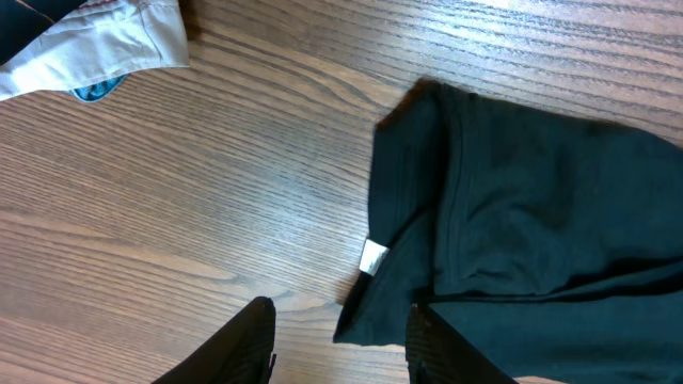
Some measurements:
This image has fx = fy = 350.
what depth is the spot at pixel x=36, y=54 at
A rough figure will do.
0.14 meters
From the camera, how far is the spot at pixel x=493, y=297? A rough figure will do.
0.22 meters
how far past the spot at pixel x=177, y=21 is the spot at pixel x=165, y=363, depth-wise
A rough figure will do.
0.15 meters
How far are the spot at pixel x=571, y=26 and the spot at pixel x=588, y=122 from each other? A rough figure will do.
0.05 meters
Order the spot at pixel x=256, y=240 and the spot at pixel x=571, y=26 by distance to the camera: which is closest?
The spot at pixel x=571, y=26
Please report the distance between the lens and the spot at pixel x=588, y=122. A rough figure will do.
0.18 meters
